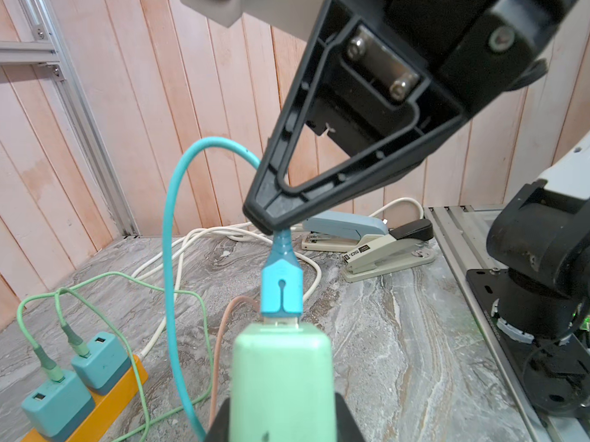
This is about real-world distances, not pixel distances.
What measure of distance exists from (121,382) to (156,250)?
1.121ft

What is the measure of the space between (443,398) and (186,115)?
613 millimetres

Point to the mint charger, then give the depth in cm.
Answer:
(281, 373), 6.9 cm

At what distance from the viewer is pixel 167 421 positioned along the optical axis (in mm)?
278

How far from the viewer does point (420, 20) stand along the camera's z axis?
0.349 ft

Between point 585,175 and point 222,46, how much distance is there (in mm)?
542

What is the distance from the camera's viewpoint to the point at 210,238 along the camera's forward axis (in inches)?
24.22

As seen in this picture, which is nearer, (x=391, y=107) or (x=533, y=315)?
(x=391, y=107)

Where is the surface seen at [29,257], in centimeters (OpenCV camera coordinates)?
(-49.3, 6.4, 51.5)

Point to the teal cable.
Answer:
(167,255)

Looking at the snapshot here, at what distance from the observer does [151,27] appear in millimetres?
549

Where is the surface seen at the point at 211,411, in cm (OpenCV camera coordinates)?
(-8.5, 18.1, 27.9)

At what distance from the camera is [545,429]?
25.1 centimetres

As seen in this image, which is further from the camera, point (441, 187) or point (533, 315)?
point (441, 187)

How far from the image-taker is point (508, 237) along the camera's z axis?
0.288 meters

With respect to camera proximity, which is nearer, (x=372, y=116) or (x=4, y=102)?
(x=372, y=116)

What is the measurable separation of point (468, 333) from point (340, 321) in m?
0.146

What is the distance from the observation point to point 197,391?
30.6cm

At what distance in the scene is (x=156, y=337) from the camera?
1.219 ft
